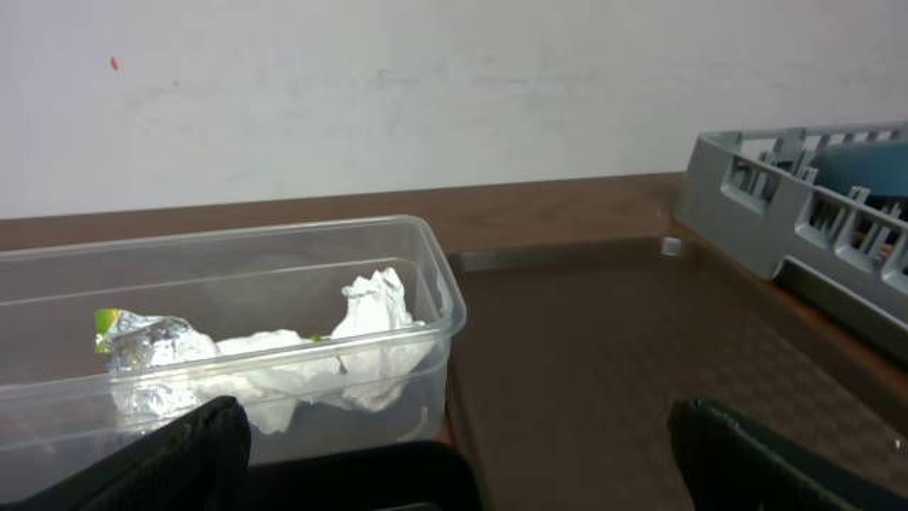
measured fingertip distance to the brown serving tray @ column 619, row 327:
12.8 in
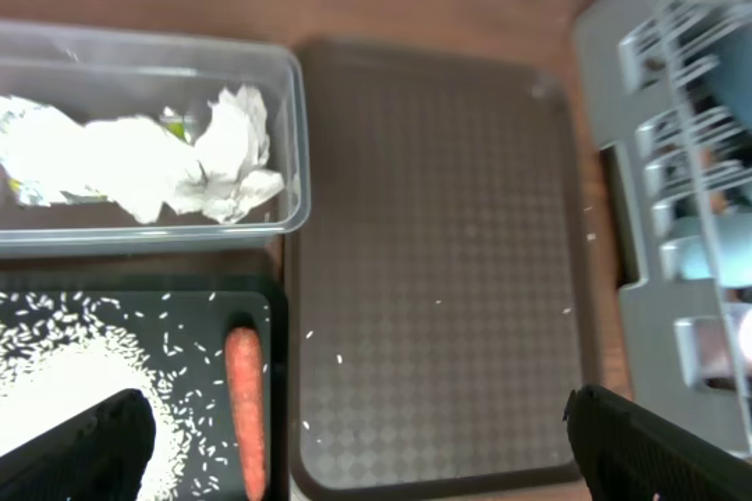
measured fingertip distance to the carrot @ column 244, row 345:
10.1 in
